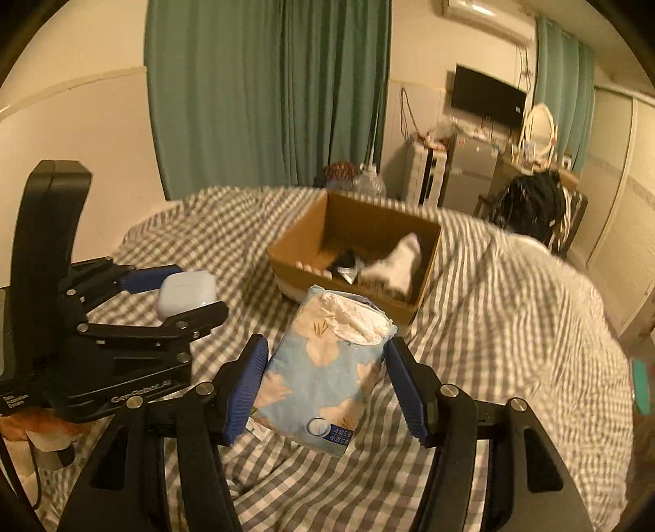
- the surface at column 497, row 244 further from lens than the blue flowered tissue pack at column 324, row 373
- yep
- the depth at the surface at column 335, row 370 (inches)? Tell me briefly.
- Along the camera's viewing axis, the surface at column 335, row 370 is 3.9 inches out.
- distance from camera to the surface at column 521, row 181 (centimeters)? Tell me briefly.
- From the lens, the surface at column 521, row 181 is about 104.9 centimeters away.
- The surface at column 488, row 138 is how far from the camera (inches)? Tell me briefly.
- Measured from the camera, the surface at column 488, row 138 is 61.5 inches away.
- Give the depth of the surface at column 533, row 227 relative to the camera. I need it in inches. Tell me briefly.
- In this image, the depth of the surface at column 533, row 227 is roughly 40.9 inches.
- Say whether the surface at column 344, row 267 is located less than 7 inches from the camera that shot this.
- nope
